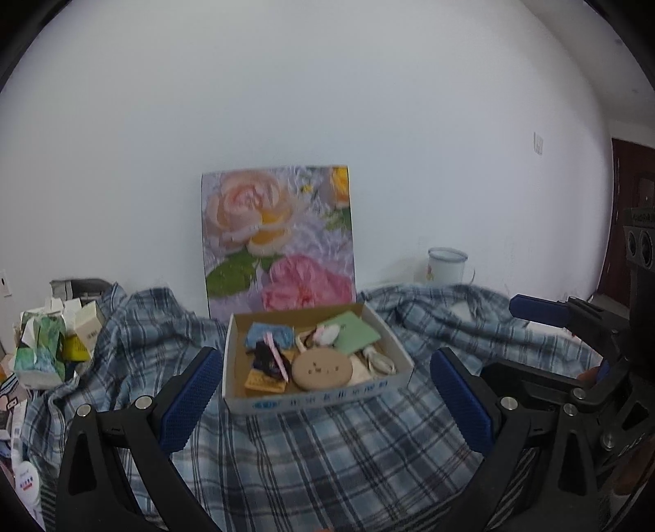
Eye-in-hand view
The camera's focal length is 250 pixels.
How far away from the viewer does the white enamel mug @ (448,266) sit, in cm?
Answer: 55.3 cm.
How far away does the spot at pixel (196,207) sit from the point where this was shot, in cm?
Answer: 46.6 cm.
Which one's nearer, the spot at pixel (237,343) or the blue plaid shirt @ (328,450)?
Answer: The blue plaid shirt @ (328,450).
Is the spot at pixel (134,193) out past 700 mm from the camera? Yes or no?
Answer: No.
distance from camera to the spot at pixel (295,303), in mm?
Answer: 490 mm.
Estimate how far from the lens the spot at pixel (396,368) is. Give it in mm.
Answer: 342 mm.
